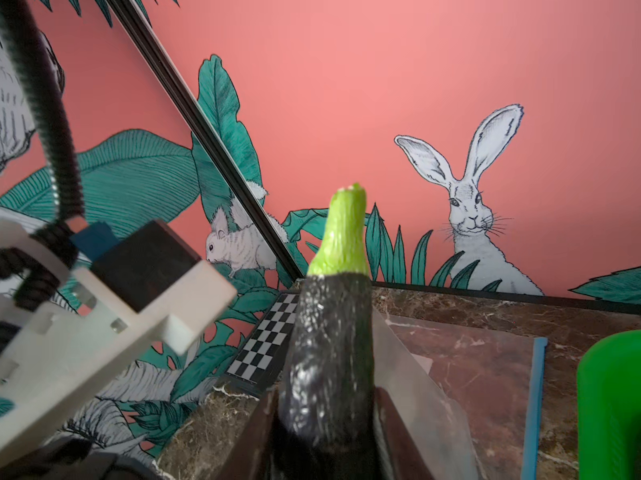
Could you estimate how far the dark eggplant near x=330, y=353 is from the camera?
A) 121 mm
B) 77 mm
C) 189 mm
B)
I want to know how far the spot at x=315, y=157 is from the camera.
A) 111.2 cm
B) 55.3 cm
B)
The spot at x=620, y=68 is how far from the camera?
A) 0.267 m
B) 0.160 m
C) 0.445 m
A)
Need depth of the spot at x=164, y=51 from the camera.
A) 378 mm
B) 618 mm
B)
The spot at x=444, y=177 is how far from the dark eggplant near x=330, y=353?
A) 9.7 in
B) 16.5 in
B)
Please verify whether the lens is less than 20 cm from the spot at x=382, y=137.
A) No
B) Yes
A)
